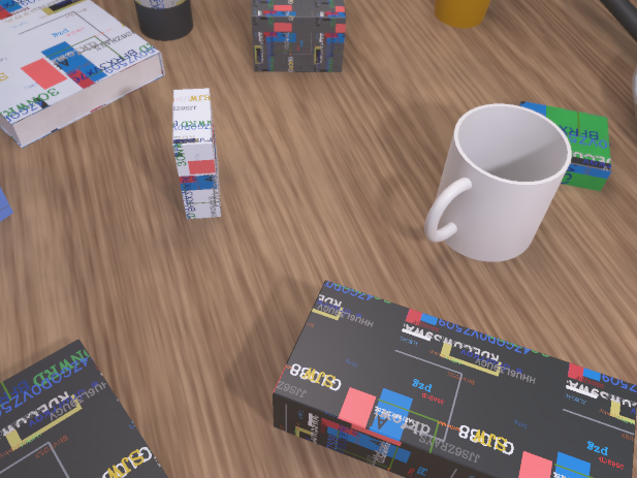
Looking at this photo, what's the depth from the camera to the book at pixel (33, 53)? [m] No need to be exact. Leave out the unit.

0.64

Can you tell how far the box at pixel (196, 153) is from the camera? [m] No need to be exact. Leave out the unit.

0.49

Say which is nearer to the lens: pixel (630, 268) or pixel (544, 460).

pixel (544, 460)

